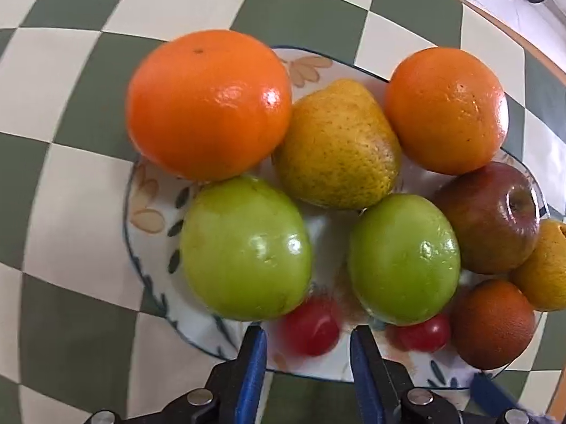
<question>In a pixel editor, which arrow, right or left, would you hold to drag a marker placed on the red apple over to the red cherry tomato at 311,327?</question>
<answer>left</answer>
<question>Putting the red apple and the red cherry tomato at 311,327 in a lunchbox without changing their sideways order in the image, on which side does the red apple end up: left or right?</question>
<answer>right</answer>
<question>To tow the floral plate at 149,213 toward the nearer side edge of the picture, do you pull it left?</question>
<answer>yes</answer>
